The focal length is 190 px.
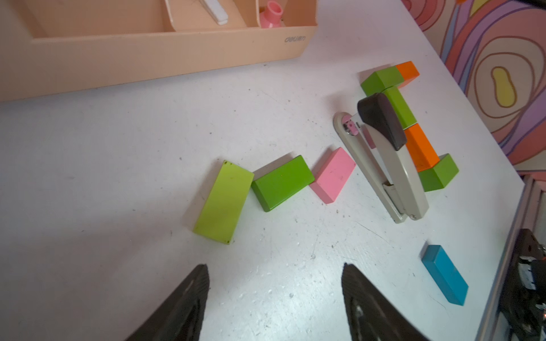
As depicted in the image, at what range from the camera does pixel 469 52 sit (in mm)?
464

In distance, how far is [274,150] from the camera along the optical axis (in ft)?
0.666

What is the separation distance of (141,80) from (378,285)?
295 millimetres

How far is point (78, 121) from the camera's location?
14.4cm

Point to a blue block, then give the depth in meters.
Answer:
(444, 274), 0.224 meters

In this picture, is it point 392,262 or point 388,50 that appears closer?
point 392,262

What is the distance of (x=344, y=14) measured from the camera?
0.348 m

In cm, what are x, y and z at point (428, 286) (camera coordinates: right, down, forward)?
(18.5, 13.3, 22.8)

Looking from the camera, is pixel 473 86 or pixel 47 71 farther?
pixel 473 86

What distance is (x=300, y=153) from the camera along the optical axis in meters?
0.215

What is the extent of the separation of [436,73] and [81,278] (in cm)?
63.2

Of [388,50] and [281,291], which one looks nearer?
[281,291]

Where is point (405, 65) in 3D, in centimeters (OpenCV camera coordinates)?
(22.1, -16.1, 32.0)

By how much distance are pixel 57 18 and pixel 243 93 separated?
138mm

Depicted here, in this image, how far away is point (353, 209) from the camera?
220 mm

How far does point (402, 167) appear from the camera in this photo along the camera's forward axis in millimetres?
209

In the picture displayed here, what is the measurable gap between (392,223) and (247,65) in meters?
0.250

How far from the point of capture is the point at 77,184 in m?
0.132
